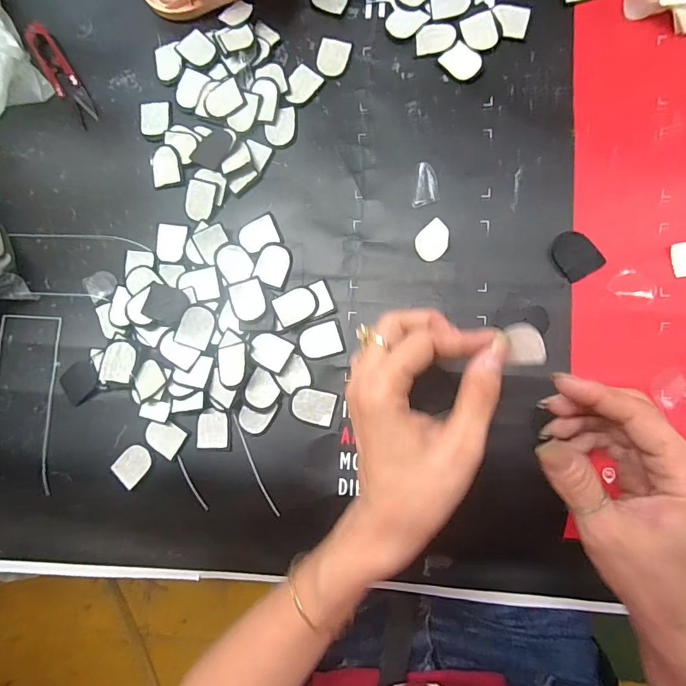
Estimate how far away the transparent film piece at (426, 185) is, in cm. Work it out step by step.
Edges: (425, 162), (418, 208)
True size ≈ 3.5 cm
Apparent size = √((425 - 418)² + (208 - 162)²) = 47 px
Focal length ≈ 420 px
Depth = focal length × true size / apparent size = 420 × 3.5 / 47 = 31.3 cm
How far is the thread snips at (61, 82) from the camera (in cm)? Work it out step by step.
Edges: (33, 22), (95, 120)
True size ≈ 9.8 cm
Apparent size = √((95 - 33)² + (120 - 22)²) = 116 px
Depth = focal length × true size / apparent size = 420 × 9.8 / 116 = 35.5 cm
